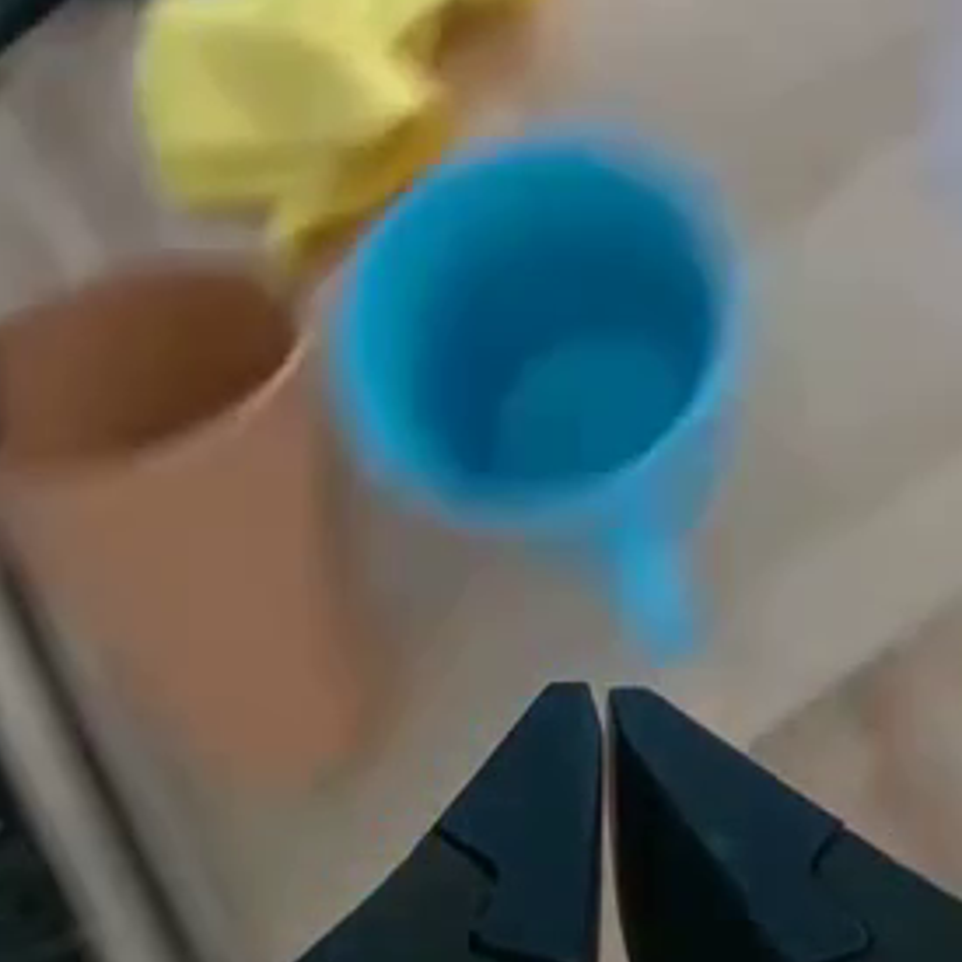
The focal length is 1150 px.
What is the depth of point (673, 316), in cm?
29.7
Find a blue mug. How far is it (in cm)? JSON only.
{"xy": [536, 355], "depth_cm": 33.2}
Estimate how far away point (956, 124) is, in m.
0.334
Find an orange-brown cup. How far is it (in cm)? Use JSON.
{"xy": [162, 453], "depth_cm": 21.5}
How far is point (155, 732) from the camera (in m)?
0.350
